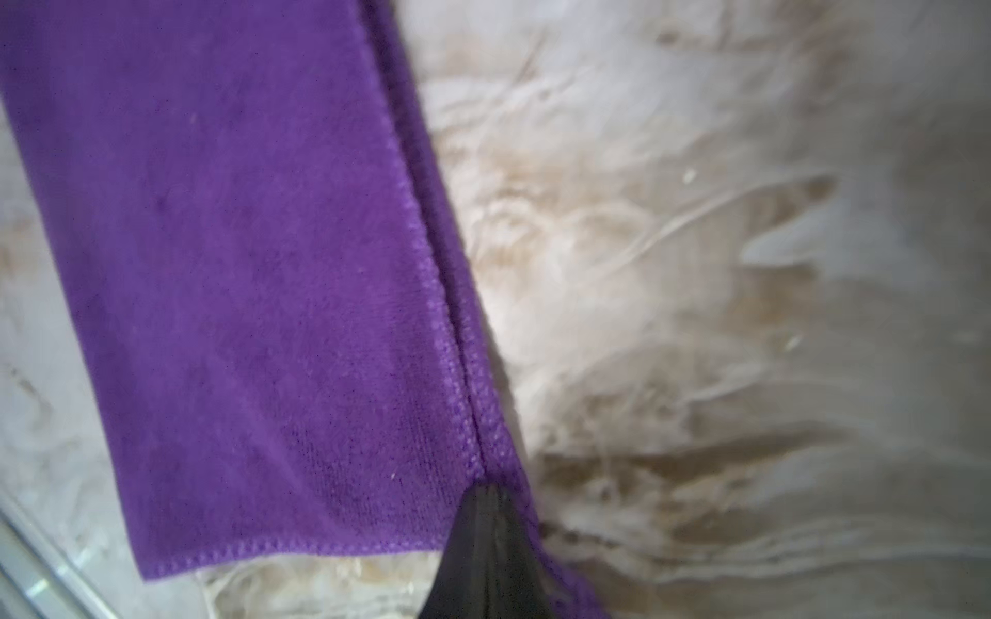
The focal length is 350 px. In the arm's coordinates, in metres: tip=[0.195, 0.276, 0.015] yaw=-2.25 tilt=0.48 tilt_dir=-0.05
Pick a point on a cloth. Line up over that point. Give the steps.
Cloth: pixel (225, 145)
Going straight down, the gripper lands at: (491, 502)
Error right in the image ≈ -0.077 m
Error up in the image ≈ 0.094 m
Image right, in the arm's axes = (cos(yaw), sin(yaw)) = (cos(-2.25), sin(-2.25)) = (-0.628, -0.778)
Image up, in the arm's axes = (-sin(yaw), cos(yaw)) = (0.778, -0.628)
Move = error right × image right + error up × image up = -0.077 × (-0.628, -0.778) + 0.094 × (0.778, -0.628) = (0.121, 0.001) m
New position = tip + move = (0.195, 0.276) + (0.121, 0.001) = (0.316, 0.277) m
Distance to move = √(0.121² + 0.001²) = 0.121 m
Lined up before the move (within 0.02 m)? 0.121 ≥ 0.02, so no
